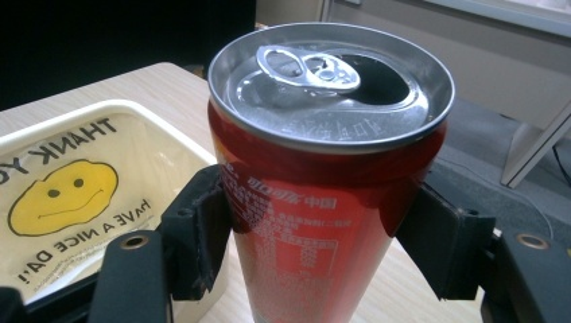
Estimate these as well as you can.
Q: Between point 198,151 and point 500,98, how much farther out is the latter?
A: 1.055 meters.
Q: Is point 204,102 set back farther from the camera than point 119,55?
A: No.
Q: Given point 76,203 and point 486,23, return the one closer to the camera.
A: Point 76,203.
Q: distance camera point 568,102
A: 1.146 meters.
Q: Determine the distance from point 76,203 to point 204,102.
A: 0.317 meters.
